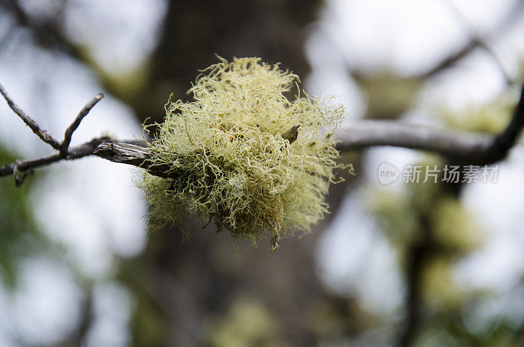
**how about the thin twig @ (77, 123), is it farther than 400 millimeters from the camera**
No

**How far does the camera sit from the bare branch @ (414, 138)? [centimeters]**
Measured from the camera, the bare branch @ (414, 138) is 28.2 centimeters away.

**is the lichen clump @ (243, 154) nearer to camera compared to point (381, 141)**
Yes

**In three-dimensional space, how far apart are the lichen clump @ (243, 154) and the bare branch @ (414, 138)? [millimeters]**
The Euclidean distance from the lichen clump @ (243, 154) to the bare branch @ (414, 138) measures 103 millimeters.

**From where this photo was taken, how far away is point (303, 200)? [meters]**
The depth of point (303, 200) is 0.241 meters.

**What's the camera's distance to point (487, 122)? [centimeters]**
Relative to the camera, point (487, 122) sits at a depth of 36.6 centimeters.

